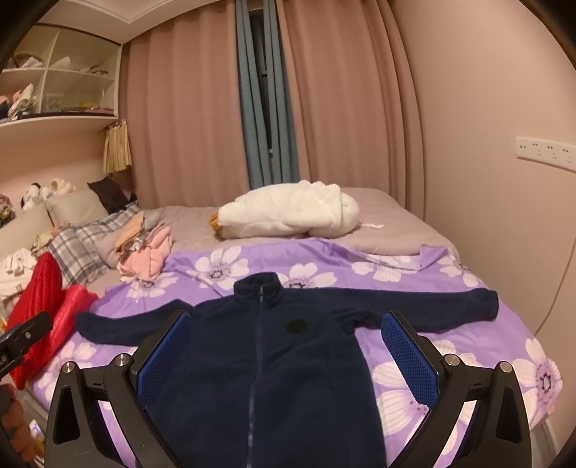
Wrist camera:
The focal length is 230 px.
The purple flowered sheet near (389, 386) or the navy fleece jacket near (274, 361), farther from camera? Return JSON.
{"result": "navy fleece jacket"}
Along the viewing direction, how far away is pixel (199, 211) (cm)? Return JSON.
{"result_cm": 139.0}
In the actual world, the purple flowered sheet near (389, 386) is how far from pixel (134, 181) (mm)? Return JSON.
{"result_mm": 1976}
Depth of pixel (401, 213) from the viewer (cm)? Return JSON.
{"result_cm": 92.6}
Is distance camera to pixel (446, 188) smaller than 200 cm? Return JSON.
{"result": true}
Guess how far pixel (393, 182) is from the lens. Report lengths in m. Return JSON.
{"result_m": 1.391}
